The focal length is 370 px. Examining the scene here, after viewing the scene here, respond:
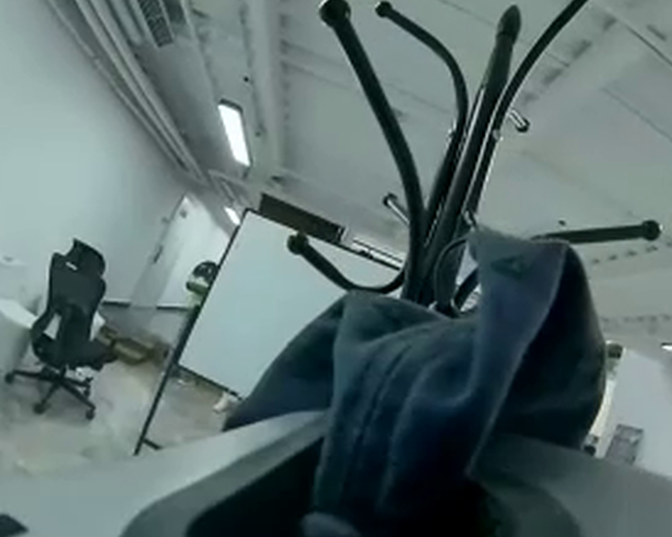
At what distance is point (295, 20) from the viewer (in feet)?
6.775

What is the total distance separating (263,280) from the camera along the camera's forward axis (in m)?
1.918

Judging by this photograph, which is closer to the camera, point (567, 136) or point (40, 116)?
point (567, 136)

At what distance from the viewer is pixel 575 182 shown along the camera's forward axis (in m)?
2.457

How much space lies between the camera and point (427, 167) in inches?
126.59

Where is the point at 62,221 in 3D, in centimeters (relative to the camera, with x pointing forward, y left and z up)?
(321.5, 271.2, 40.7)

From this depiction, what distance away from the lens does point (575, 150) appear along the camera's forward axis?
7.002ft

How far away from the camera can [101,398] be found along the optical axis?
2838 millimetres

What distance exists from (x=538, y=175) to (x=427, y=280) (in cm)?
280.6

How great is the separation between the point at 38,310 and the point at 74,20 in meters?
2.760

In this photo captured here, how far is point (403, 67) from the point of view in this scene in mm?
2133

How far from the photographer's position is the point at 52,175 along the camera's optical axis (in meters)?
2.840

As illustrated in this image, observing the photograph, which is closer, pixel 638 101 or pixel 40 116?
pixel 638 101

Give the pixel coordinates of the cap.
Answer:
[427,376]

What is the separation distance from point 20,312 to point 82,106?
185.5 cm

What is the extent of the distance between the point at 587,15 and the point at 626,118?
72.0 centimetres

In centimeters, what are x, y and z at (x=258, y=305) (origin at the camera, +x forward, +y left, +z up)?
(189.2, 39.6, -19.1)

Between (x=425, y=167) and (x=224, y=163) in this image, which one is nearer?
(x=425, y=167)
